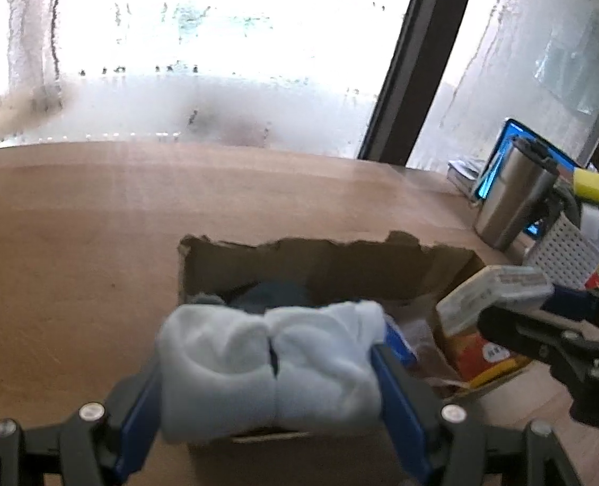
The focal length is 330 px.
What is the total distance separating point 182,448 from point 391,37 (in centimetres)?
60.7

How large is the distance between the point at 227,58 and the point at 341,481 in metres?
0.52

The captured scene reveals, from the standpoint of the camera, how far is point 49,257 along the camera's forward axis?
0.754ft

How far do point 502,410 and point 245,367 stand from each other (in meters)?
0.28

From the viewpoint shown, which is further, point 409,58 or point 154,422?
point 409,58

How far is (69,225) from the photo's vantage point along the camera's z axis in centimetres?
26.4

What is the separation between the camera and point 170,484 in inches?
5.52

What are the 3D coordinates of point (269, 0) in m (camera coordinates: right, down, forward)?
(-0.034, -0.353, 0.375)

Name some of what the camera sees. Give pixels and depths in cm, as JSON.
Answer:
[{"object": "cardboard box", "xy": [325, 263], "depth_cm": 23.7}]

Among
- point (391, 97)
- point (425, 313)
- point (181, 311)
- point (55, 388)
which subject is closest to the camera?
point (181, 311)

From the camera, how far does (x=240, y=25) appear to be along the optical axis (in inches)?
15.42

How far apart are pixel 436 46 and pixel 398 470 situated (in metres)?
0.56

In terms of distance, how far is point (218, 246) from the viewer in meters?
0.20

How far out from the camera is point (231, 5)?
36.6 centimetres

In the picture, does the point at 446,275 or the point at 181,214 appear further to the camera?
the point at 181,214

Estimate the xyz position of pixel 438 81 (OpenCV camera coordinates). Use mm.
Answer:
(242, -279, 475)

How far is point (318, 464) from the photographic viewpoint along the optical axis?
175mm

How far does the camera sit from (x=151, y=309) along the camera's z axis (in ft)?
0.75
